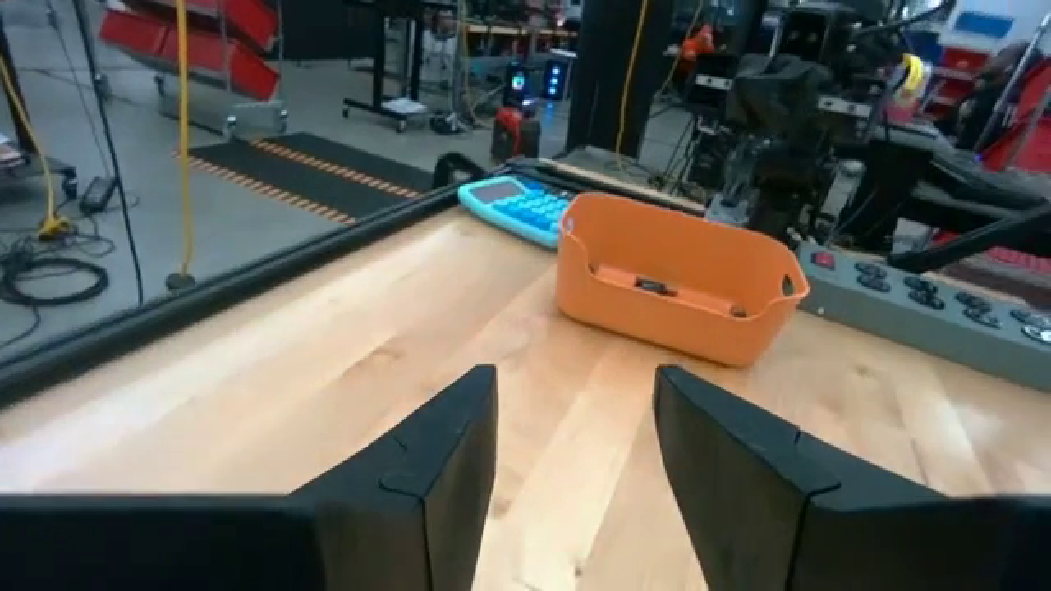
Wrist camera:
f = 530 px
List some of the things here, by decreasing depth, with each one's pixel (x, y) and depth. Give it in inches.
1. red plastic bin: [250, 76]; 127.8 in
2. red plastic bin: [137, 35]; 124.0 in
3. black floor mat: [339, 183]; 113.2 in
4. small black object: [97, 196]; 90.0 in
5. yellow cable: [53, 225]; 77.9 in
6. blue calculator: [532, 212]; 24.0 in
7. small black object: [979, 316]; 21.1 in
8. orange plastic bin: [672, 279]; 21.1 in
9. gray power strip: [1009, 340]; 19.8 in

